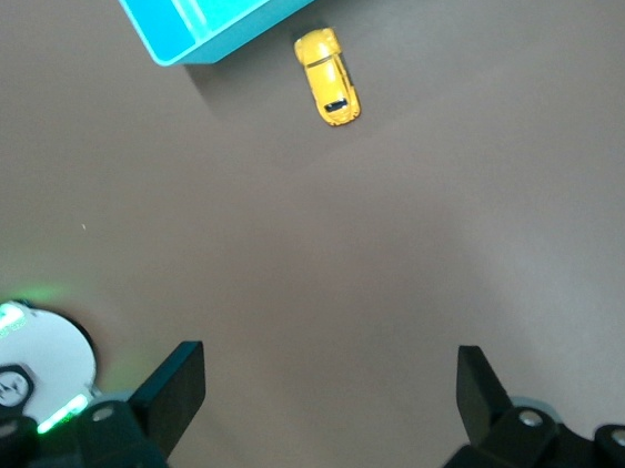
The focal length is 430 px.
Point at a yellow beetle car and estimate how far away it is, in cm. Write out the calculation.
Pixel: (316, 49)
Edge pixels: (311, 33), (346, 122)
Size in pixels = sqrt((346 - 311)^2 + (122 - 33)^2) = 96 px
Real size ≈ 10.4 cm
Distance = focal length * real size / size in pixels = 430 * 10.4 / 96 = 46.6 cm
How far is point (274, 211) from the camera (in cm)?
54.7
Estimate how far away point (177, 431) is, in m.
0.131
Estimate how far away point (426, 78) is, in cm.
49.1
